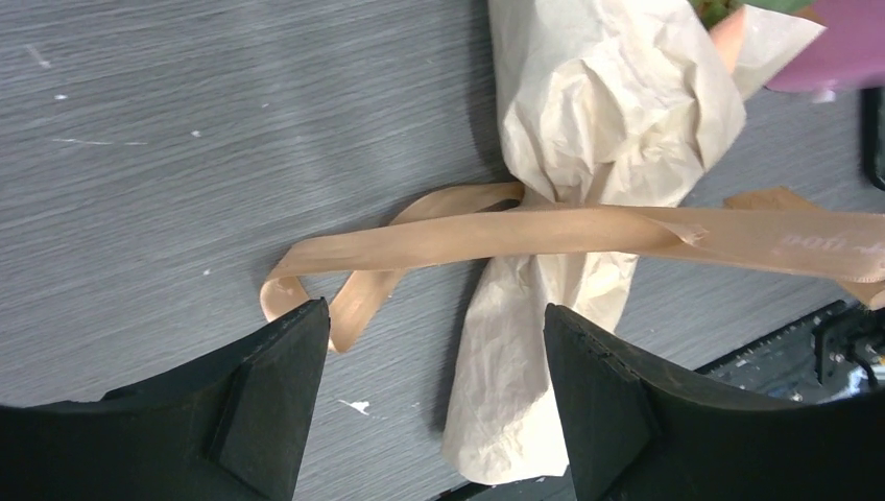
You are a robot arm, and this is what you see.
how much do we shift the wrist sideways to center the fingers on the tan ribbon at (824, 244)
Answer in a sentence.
The left/right gap between the gripper fingers and the tan ribbon at (824, 244) measures 147 millimetres to the right.

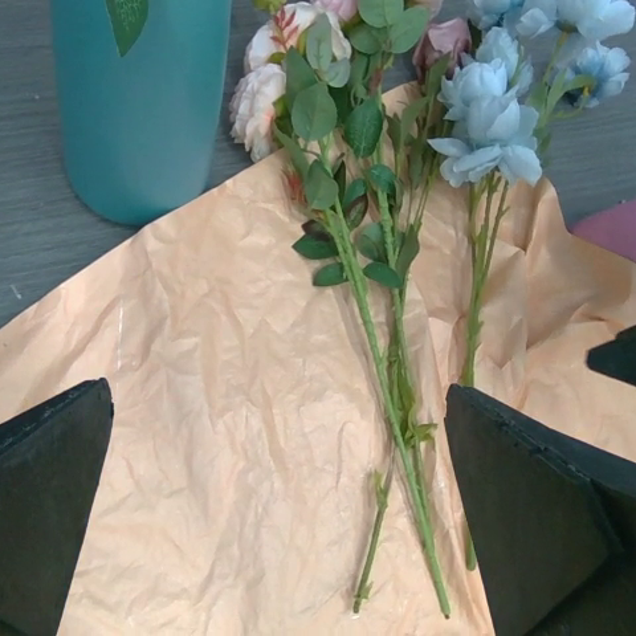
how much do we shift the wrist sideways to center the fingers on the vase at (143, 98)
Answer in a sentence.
The left/right gap between the gripper fingers and the vase at (143, 98) measures 64 millimetres to the left.

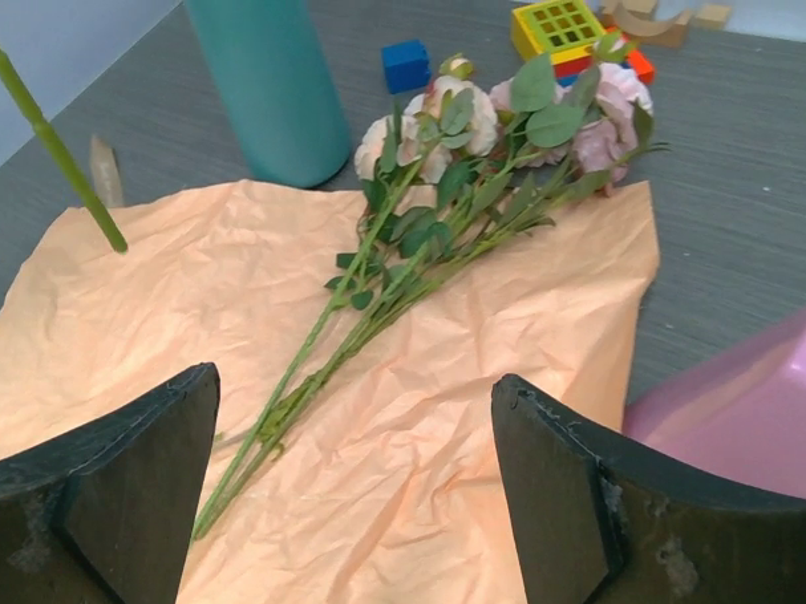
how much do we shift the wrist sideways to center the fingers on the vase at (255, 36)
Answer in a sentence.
The left/right gap between the gripper fingers and the vase at (255, 36) measures 74 millimetres to the left.

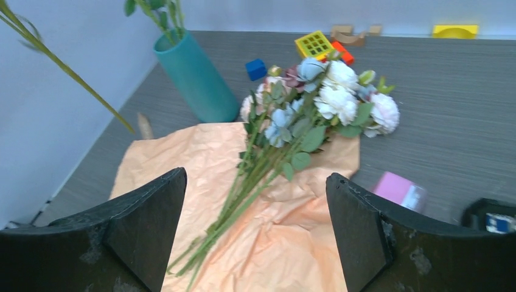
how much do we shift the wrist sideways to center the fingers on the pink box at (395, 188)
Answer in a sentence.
The left/right gap between the gripper fingers and the pink box at (395, 188) measures 126 millimetres to the right.

